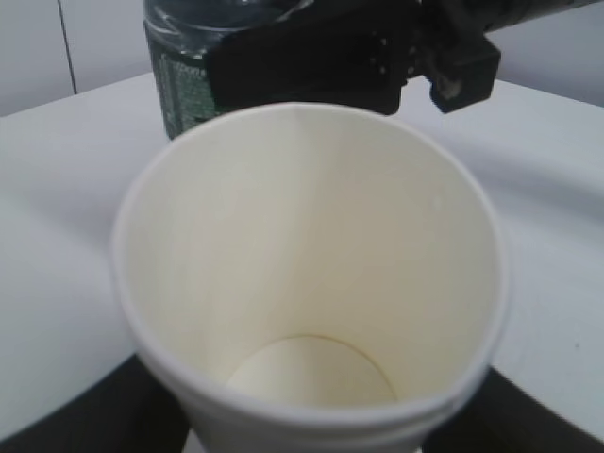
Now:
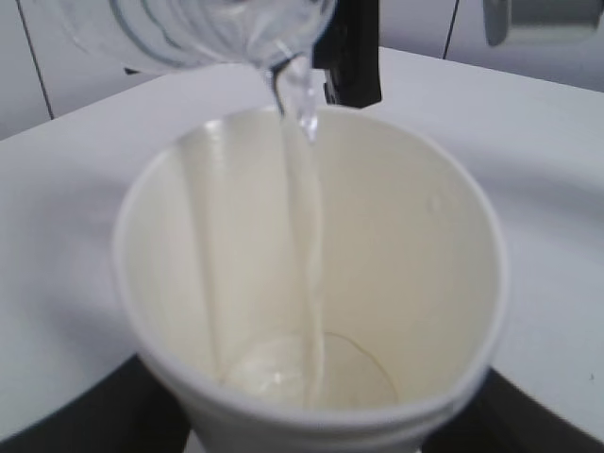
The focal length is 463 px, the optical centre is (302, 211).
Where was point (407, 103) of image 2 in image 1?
[420, 108]
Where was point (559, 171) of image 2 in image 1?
[564, 180]
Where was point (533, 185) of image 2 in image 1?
[539, 191]
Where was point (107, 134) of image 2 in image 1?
[129, 113]
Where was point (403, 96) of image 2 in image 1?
[416, 101]
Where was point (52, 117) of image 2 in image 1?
[75, 92]
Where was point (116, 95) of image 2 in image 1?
[138, 79]
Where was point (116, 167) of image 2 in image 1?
[138, 143]
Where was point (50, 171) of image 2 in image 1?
[74, 142]
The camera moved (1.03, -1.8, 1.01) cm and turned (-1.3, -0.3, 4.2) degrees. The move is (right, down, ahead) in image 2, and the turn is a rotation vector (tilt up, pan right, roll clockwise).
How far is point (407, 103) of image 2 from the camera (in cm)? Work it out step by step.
Same point in image 1: (420, 108)
Lens distortion: small
Without the rotation = (420, 108) rotated by (1.3, 0.3, -4.2) degrees = (415, 88)
Disparity in y = 88 - 103 = -15 px
Pixels from centre = 88 - 211 = -123 px
Depth = (focal length * move down - pixels from centre * move ahead) / disparity = (463 * (-1.8) - (-123) * 1.01) / (-15) = (-833.4 - (-124.23)) / (-15) = -709.17 / (-15) = 47.3 cm
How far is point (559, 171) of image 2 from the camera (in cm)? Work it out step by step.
Same point in image 1: (564, 180)
Lens distortion: small
Without the rotation = (564, 180) rotated by (1.3, 0.3, -4.2) degrees = (564, 150)
Disparity in y = 150 - 171 = -21 px
Pixels from centre = 150 - 211 = -61 px
Depth = (focal length * move down - pixels from centre * move ahead) / disparity = (463 * (-1.8) - (-61) * 1.01) / (-21) = (-833.4 - (-61.61)) / (-21) = -771.79 / (-21) = 36.8 cm
